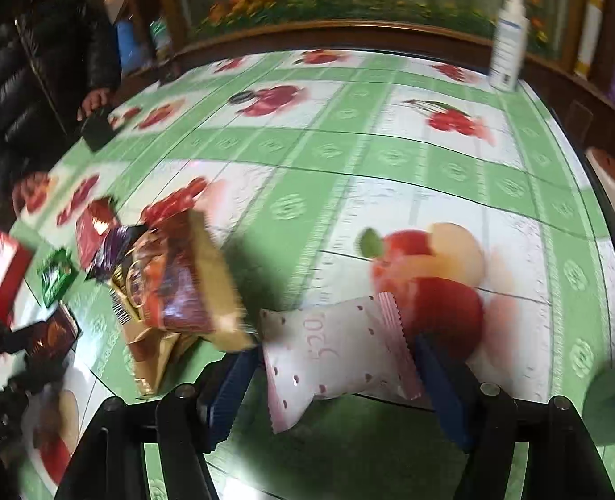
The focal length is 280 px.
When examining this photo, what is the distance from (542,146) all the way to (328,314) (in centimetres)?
28.2

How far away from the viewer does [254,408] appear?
4.31 inches

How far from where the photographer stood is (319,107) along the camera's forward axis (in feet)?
0.859

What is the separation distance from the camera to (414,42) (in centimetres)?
76.5

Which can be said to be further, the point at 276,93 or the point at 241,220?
the point at 276,93

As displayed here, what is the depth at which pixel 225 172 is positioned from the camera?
0.214 meters

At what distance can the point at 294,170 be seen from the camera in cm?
20.1

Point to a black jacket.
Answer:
(35, 73)

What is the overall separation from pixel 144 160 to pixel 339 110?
22.4cm

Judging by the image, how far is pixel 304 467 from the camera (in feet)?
0.297

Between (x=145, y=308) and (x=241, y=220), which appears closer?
(x=145, y=308)

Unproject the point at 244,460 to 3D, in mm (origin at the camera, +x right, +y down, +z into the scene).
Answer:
(-31, 94, 95)

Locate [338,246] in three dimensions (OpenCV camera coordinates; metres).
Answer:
(0.018, -0.002, 0.155)

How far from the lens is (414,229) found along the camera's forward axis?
0.154 m

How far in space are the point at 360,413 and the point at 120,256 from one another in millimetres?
179

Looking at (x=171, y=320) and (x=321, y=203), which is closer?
(x=171, y=320)

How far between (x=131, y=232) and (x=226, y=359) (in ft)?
0.457

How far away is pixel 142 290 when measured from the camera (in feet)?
0.362
